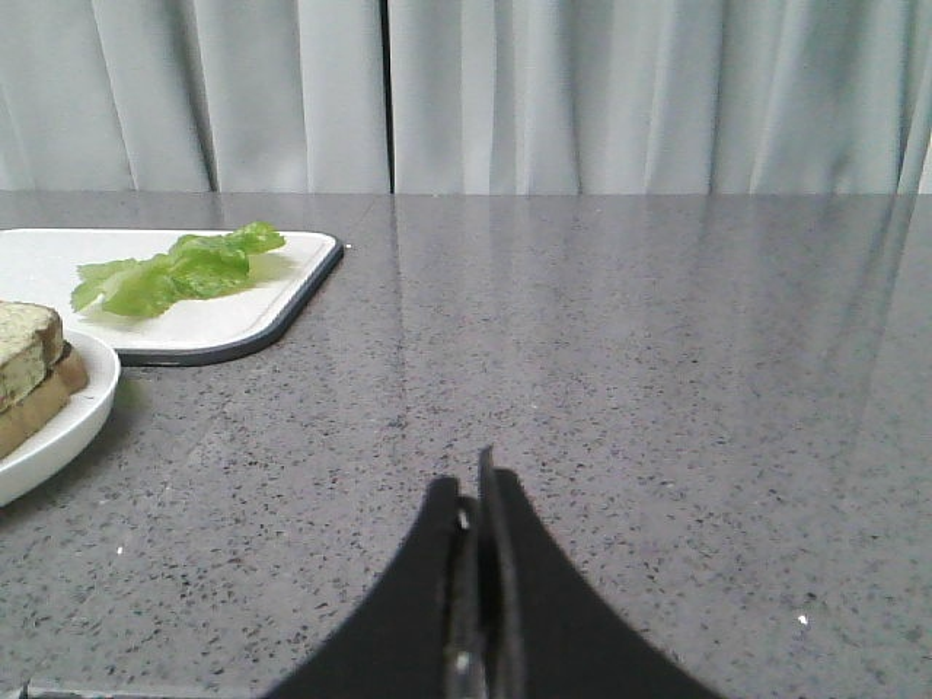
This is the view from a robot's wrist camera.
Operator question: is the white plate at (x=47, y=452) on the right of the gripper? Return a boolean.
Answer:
false
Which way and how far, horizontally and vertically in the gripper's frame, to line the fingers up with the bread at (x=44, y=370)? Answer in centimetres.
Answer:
left: 19.0 centimetres, then down: 5.8 centimetres
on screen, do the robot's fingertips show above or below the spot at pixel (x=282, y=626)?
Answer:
above
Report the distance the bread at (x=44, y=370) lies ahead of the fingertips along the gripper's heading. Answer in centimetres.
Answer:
19.6 centimetres
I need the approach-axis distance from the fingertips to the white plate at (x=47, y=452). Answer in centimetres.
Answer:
14.1 centimetres
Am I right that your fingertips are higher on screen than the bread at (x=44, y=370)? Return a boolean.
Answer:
false
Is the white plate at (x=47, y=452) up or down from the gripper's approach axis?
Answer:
down
